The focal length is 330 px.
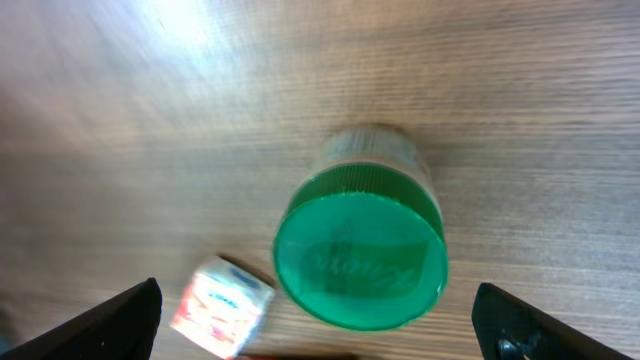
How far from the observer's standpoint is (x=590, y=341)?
62mm

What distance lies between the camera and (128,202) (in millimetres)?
245

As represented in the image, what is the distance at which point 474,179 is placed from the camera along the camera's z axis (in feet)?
0.601

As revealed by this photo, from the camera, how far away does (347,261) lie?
0.119m

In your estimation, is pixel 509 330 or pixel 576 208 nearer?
pixel 509 330

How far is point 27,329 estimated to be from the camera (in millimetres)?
352

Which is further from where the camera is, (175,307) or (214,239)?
(175,307)

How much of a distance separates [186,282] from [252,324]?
0.071 meters

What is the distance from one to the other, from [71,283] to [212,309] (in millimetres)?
168

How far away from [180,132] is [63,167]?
0.111 metres

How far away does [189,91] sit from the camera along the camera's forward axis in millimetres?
198

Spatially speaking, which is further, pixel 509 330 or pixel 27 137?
pixel 27 137

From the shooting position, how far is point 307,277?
0.415 feet

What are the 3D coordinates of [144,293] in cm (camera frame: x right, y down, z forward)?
(-4.6, 3.1, 8.6)

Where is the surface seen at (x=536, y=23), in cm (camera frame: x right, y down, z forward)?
(10.3, -7.3, 15.0)

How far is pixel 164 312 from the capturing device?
0.294 m

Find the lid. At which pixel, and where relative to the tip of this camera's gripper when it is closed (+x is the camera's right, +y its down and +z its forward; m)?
(361, 258), offset (0.016, -0.006, 0.023)

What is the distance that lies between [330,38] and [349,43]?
0.010 meters
